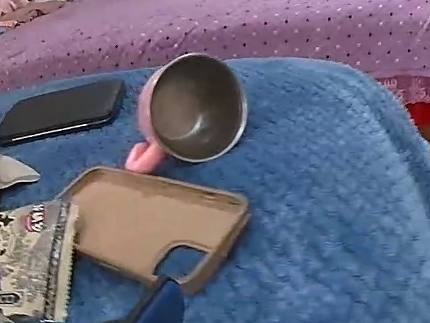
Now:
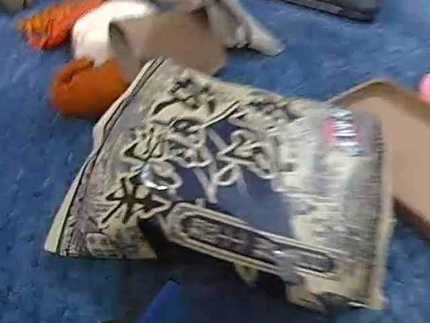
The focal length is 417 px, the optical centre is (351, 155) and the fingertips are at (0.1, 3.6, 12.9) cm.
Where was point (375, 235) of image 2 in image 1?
[55, 276]
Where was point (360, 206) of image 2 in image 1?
[38, 260]
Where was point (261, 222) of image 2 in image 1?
out of view
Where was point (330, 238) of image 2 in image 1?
[19, 284]
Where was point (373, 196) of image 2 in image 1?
[48, 252]
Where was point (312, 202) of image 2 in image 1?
[11, 267]
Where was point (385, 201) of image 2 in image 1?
[65, 252]
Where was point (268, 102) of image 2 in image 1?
out of view
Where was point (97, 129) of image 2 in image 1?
out of view
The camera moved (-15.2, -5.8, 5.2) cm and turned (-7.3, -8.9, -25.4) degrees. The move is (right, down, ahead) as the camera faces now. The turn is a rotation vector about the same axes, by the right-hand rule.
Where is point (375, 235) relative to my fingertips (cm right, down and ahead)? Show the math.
Match in image 1: (55, 276)
Lens distortion: too large to triangulate
Depth ~ 15.2 cm
Right of the camera = (x - centre x) * depth / focal length = (375 - 351) * 15.2 / 417 = 0.9 cm
Down from the camera = (y - centre y) * depth / focal length = (235 - 155) * 15.2 / 417 = 2.9 cm
From the fingertips = (right, down, depth) - fingertips = (0.9, 2.9, 15.2) - (0.1, 3.6, 12.9) = (0.8, -0.7, 2.3) cm
Would closing now pinch that exact spot? no
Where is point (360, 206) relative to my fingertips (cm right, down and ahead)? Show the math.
Match in image 1: (38, 260)
Lens distortion: too large to triangulate
Depth ~ 15.6 cm
Right of the camera = (x - centre x) * depth / focal length = (360 - 351) * 15.6 / 417 = 0.3 cm
Down from the camera = (y - centre y) * depth / focal length = (206 - 155) * 15.6 / 417 = 1.9 cm
From the fingertips = (right, down, depth) - fingertips = (0.3, 1.9, 15.6) - (0.1, 3.6, 12.9) = (0.2, -1.7, 2.7) cm
Would closing now pinch that exact spot? no
